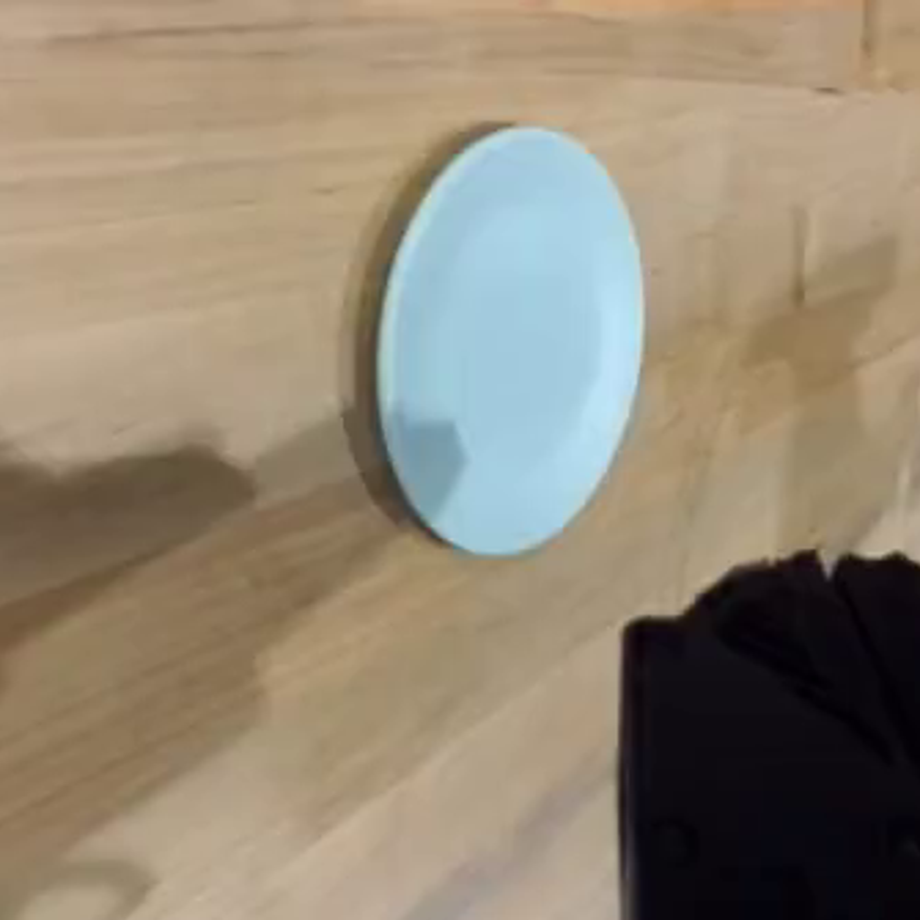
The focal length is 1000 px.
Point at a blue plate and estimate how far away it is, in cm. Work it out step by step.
Pixel: (512, 306)
Endpoints: (512, 130), (512, 553)
Size in the image = 553 - 130 = 423 px
True size ≈ 11.5 cm
Depth = focal length × true size / size in the image = 1000 × 11.5 / 423 = 27.2 cm
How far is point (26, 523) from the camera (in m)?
0.175
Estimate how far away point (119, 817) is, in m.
0.204
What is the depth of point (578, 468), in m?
0.311
